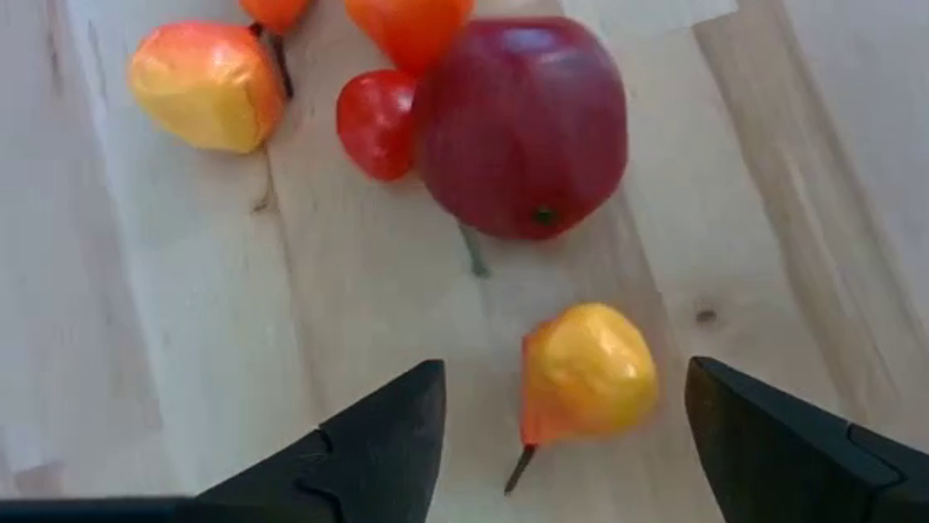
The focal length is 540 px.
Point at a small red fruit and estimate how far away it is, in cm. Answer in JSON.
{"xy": [374, 107], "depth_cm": 12.2}
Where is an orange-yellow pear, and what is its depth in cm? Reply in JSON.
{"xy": [591, 389], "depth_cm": 10.9}
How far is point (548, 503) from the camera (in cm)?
13.3
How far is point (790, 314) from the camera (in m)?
0.133
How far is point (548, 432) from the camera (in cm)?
11.6
